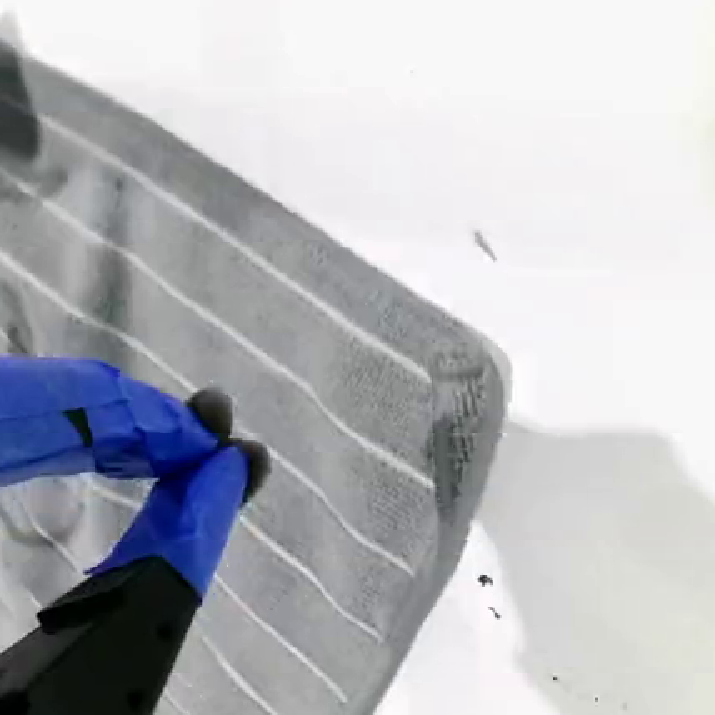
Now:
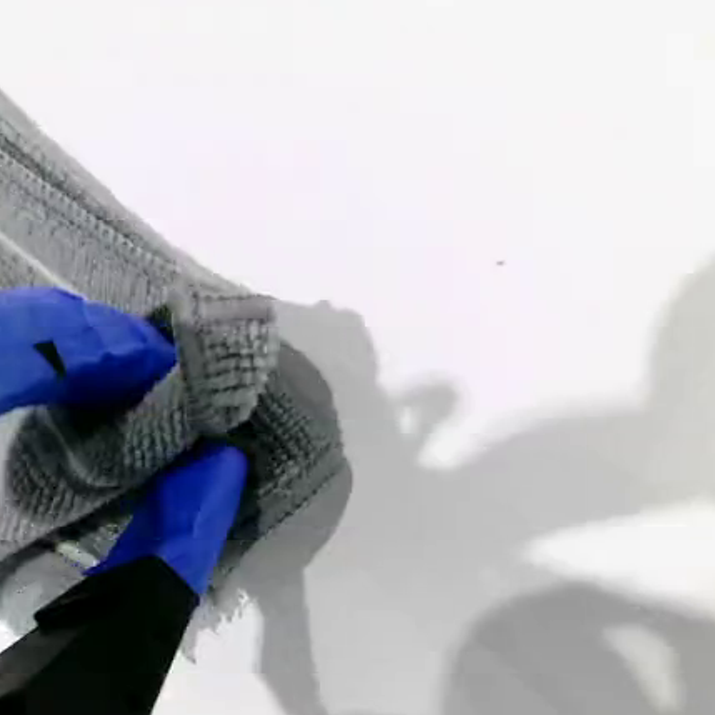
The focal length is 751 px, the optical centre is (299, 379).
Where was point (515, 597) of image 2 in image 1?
out of view
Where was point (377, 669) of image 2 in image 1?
out of view
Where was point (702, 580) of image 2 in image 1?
out of view
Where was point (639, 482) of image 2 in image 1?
out of view
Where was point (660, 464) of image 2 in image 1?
out of view
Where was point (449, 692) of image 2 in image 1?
out of view
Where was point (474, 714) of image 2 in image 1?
out of view
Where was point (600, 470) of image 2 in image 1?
out of view
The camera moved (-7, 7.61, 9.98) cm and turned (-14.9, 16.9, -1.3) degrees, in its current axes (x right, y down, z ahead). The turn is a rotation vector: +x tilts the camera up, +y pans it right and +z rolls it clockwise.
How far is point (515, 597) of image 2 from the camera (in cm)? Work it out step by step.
In image 1: out of view, so can't triangulate
Estimated depth ~ 15.5 cm
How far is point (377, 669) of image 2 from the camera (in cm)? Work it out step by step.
In image 1: out of view, so can't triangulate
Estimated depth ~ 16.9 cm
